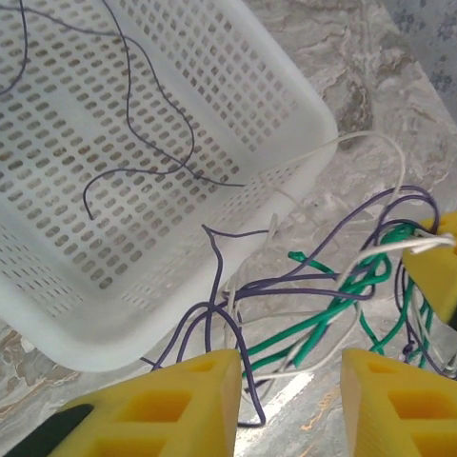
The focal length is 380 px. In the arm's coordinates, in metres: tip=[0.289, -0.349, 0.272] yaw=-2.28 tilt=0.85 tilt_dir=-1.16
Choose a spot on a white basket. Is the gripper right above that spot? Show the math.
White basket: at (93, 290)
Spot straight below the gripper: (155, 351)
Gap right in the picture ≈ -0.053 m
Gap up in the picture ≈ 0.045 m
Picture right, in the arm's axes = (cos(yaw), sin(yaw)) = (cos(-2.28), sin(-2.28)) = (-0.651, -0.759)
Picture up, in the arm's axes = (-sin(yaw), cos(yaw)) = (0.759, -0.651)
Move = gap right × picture right + gap up × picture up = -0.053 × (-0.651, -0.759) + 0.045 × (0.759, -0.651) = (0.069, 0.011) m
New position = tip + move = (0.289, -0.349) + (0.069, 0.011) = (0.358, -0.338) m
Distance to move = √(0.069² + 0.011²) = 0.070 m
Lined up (within 0.02 m)? 0.070 ≥ 0.02, so no
